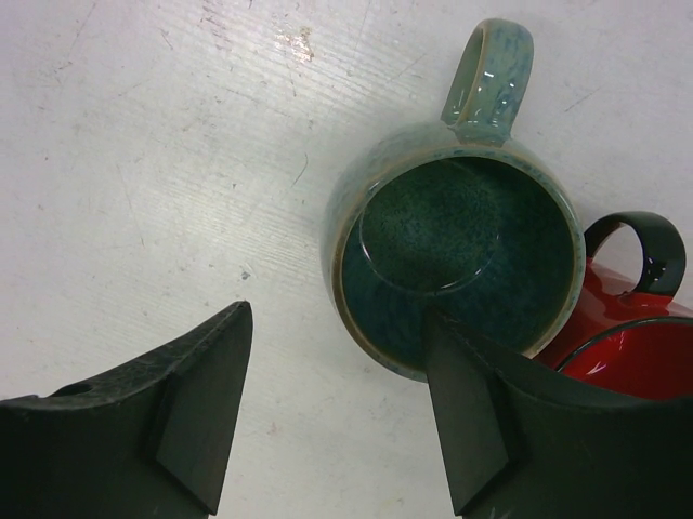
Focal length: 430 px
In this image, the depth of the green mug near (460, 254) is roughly 227 mm.
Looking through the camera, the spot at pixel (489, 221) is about 220 mm away.
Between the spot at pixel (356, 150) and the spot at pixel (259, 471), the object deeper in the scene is the spot at pixel (259, 471).
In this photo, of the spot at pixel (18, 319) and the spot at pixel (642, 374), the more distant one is the spot at pixel (18, 319).
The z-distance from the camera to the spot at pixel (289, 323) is 255 mm.
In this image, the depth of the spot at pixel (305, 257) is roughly 242 mm.
